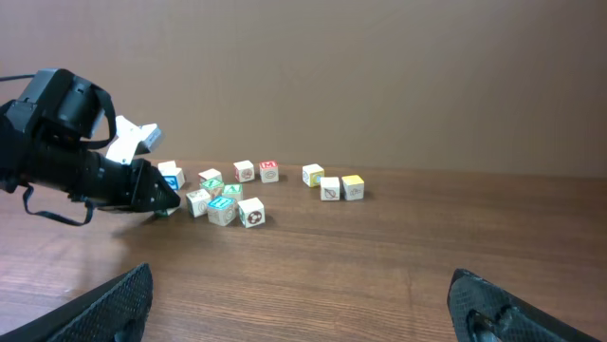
Q: Taking x as the pixel column, increasing rightward, which object would argmin over x return: the cat cube at <353, 180> or the pale cube at <199, 198>?
a: the pale cube
b: the cat cube
A: a: the pale cube
Q: To move the pale cube at <199, 198> to the centre of the picture, should it be slid left or right?
a: right
b: left
A: a: right
